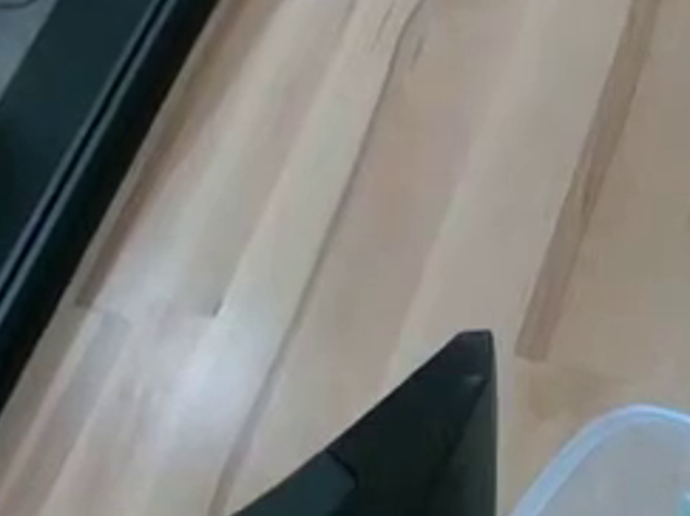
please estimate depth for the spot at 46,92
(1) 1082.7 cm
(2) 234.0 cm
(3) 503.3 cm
2
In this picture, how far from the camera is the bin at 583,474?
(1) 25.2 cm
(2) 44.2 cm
1
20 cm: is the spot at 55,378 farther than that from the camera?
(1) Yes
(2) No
1
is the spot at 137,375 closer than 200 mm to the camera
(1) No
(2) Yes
1
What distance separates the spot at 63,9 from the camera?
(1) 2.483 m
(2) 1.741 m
1
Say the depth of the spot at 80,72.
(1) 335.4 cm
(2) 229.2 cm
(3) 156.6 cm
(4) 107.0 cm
2
